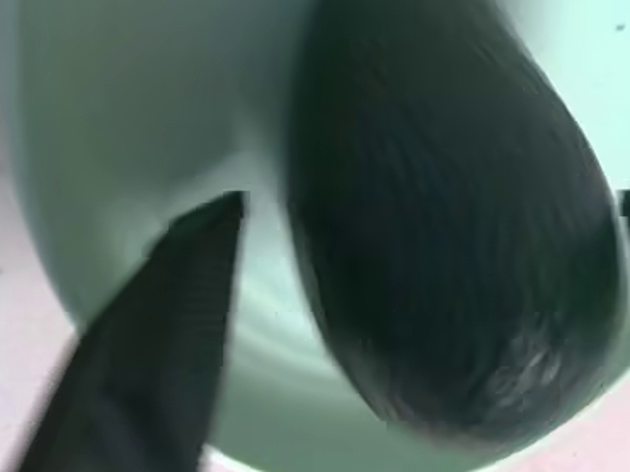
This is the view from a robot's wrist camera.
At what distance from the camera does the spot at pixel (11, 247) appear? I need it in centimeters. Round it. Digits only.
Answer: 13
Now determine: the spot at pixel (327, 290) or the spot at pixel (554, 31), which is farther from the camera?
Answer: spot at pixel (554, 31)
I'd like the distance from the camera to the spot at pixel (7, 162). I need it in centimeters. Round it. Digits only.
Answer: 12
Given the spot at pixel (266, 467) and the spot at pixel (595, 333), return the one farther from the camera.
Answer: spot at pixel (266, 467)
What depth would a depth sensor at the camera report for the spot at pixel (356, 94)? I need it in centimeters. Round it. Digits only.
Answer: 11
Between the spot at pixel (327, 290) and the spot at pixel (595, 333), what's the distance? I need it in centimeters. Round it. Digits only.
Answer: 4
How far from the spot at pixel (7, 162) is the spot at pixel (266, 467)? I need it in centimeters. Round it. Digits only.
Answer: 8
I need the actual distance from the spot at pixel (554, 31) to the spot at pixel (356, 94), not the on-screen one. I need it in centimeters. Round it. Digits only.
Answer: 7
